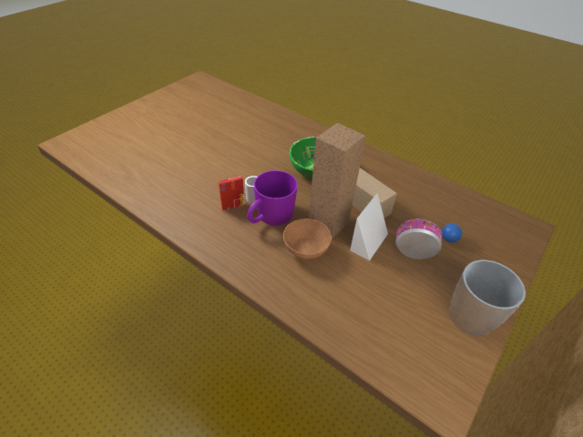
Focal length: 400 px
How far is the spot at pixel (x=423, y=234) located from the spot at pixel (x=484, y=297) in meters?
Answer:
0.154
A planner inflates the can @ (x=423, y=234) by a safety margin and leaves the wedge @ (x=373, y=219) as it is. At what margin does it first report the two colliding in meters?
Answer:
0.032
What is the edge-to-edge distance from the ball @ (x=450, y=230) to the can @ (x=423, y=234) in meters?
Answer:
0.037
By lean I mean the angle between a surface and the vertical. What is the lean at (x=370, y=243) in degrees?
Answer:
25
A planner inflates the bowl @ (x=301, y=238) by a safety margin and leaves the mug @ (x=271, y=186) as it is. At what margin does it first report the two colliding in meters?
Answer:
0.032
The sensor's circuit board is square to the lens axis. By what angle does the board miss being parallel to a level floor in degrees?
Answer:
44
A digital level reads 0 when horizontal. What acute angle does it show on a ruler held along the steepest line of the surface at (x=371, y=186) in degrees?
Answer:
0
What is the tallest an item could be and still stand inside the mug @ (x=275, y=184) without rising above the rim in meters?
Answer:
0.081
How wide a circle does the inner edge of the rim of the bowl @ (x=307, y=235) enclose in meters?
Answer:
0.092
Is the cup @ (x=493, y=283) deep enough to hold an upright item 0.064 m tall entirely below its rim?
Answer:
Yes
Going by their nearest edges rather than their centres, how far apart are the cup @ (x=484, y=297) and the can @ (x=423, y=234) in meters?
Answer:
0.079
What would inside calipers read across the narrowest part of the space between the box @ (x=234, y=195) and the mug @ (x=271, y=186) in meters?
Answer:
0.029
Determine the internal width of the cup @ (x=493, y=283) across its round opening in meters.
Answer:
0.089
